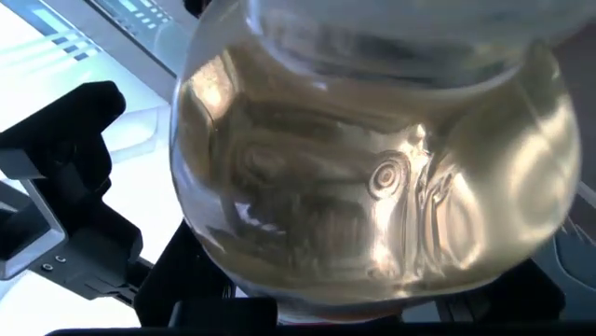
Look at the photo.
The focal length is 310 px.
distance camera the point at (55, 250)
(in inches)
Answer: Roughly 10.1 inches.
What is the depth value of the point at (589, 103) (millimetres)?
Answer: It's about 578 millimetres away.
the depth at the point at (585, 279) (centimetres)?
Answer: Maybe 97.8 centimetres.
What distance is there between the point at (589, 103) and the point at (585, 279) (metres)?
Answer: Looks like 0.739 metres.
